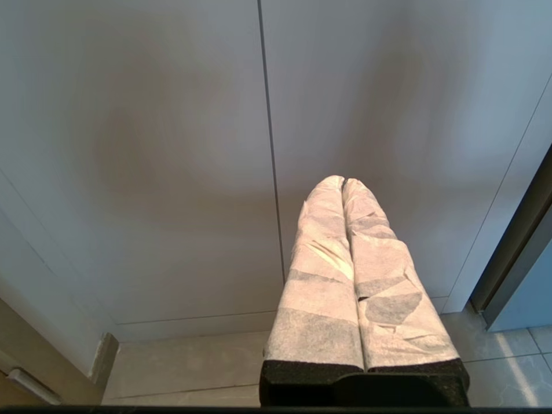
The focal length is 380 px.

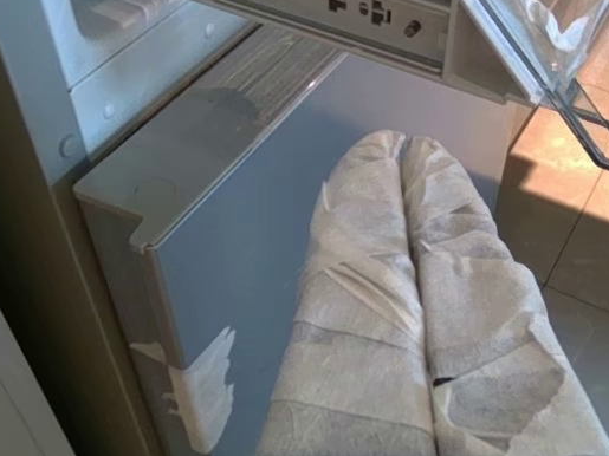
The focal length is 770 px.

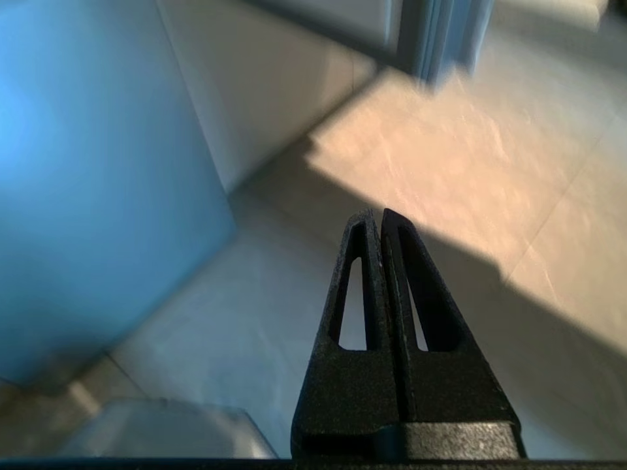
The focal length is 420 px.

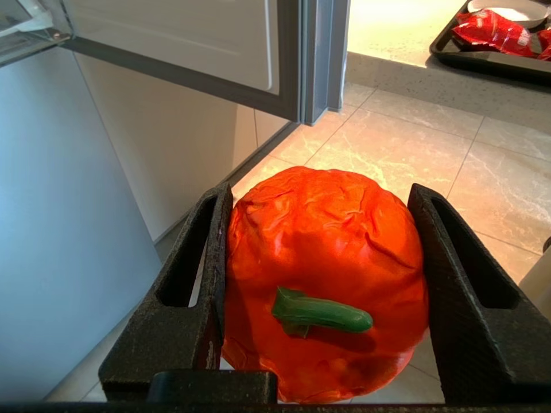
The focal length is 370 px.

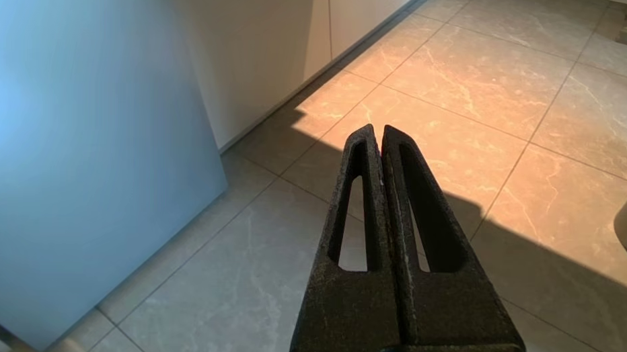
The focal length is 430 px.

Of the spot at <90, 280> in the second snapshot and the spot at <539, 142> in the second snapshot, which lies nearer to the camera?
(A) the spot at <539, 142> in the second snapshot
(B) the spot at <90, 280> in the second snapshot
(B)
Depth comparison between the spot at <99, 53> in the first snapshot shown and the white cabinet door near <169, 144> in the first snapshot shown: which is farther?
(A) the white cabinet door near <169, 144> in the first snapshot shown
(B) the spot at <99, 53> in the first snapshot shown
(A)
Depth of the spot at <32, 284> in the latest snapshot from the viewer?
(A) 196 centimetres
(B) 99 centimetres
(B)
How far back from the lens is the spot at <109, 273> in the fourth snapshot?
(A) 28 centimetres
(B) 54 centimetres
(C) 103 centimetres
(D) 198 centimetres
(C)
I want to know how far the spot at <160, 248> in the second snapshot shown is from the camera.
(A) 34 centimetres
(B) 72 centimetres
(A)
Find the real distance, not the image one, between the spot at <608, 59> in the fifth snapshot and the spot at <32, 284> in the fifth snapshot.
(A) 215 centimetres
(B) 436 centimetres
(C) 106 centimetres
(A)
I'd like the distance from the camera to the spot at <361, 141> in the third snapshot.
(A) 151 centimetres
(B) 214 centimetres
(A)
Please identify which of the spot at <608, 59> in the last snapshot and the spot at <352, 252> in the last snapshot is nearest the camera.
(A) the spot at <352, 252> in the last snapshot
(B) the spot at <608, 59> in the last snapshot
(A)
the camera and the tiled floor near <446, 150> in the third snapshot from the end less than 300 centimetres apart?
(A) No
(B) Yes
(B)
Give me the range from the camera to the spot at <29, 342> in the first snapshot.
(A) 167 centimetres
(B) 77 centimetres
(B)
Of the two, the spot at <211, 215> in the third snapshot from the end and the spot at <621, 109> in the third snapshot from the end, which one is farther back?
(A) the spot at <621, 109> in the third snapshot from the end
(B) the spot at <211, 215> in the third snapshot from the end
(A)
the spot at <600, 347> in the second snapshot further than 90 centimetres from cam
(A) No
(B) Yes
(B)
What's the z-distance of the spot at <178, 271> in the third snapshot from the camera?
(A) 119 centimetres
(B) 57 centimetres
(A)
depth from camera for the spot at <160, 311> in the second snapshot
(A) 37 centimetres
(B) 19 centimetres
(A)
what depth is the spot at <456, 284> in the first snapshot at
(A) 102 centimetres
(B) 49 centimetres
(A)
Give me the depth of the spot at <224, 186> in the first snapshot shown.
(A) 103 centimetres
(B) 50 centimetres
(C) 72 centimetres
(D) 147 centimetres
(C)
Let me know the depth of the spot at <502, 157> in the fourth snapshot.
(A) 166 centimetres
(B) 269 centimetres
(A)
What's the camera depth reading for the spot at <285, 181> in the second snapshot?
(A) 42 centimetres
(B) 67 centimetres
(A)
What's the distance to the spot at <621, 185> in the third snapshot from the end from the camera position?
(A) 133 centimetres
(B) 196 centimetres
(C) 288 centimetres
(A)
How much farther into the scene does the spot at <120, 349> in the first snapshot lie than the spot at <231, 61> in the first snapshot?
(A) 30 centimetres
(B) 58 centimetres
(B)
